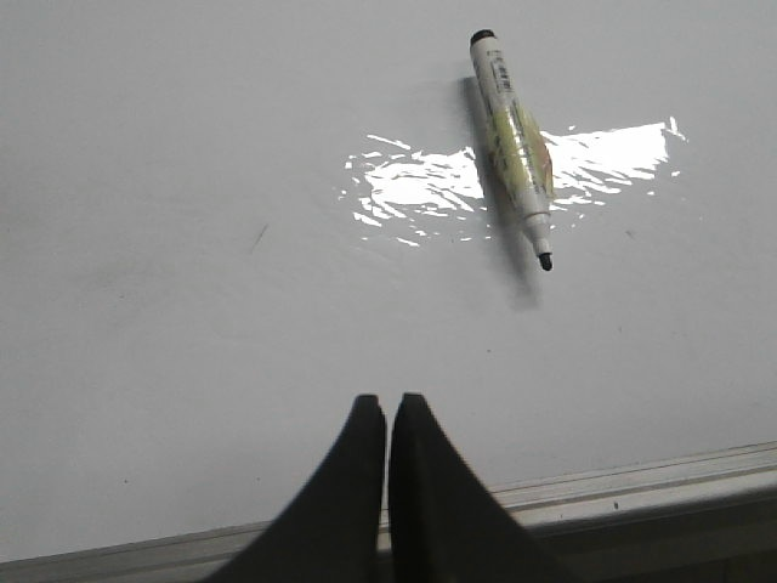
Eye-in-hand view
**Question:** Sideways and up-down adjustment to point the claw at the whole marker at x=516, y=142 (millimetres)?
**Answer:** right by 64 / up by 27

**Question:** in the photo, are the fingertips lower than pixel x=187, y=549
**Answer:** no

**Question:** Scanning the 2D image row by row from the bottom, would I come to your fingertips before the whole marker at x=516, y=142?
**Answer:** yes

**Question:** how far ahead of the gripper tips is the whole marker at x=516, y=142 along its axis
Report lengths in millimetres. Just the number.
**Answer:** 190

